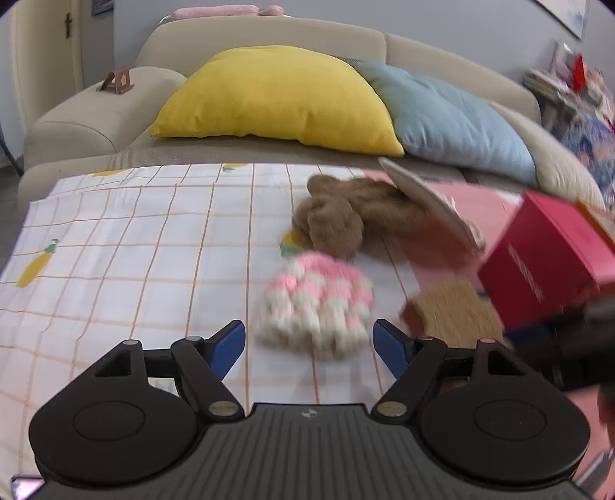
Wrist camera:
<question>To get the red box at <549, 261> over to the brown plush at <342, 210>, would it have to go right or left in the image?</question>
<answer>left</answer>
<question>In screen terms, is the brown plush up or down from the pink-and-white knit?</question>
<answer>up</answer>
<question>is the red box at <549, 261> left or right of the pink-and-white knit in this picture?</question>
<answer>right</answer>
